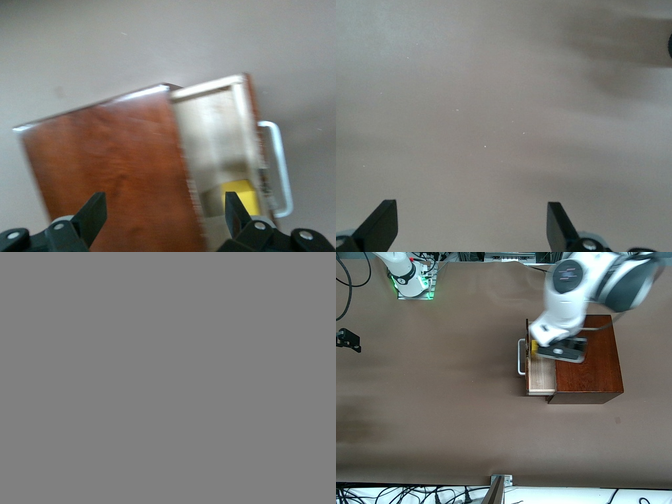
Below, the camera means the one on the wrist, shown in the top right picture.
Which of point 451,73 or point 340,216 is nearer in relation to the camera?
point 451,73

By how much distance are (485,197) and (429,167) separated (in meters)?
0.142

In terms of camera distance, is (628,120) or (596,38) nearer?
(596,38)

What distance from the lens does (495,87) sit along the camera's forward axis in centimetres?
53.2

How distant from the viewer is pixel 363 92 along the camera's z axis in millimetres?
524

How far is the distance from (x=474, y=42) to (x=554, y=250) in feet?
1.494

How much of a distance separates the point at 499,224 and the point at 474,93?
30.4cm

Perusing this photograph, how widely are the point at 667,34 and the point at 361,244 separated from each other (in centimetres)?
62.0

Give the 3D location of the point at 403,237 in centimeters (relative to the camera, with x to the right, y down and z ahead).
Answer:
(-23.4, 26.1, 59.2)

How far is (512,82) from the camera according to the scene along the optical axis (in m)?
0.532

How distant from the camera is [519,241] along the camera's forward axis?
0.602m

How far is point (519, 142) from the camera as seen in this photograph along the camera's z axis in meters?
0.557

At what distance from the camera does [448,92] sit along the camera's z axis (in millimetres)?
531

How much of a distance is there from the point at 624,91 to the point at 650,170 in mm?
187

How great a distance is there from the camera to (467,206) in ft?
1.909

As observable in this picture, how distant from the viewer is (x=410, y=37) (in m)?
0.507

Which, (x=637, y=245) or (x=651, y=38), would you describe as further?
(x=637, y=245)

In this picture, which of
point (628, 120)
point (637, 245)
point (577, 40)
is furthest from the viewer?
point (637, 245)

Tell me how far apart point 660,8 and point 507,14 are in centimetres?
30.6

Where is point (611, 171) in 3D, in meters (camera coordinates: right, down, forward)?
(0.235, 0.101, 0.577)

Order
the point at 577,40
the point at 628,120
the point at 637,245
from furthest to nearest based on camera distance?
the point at 637,245
the point at 628,120
the point at 577,40

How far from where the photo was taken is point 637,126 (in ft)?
1.834

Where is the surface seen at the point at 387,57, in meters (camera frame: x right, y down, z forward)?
(-0.242, -0.142, 0.513)
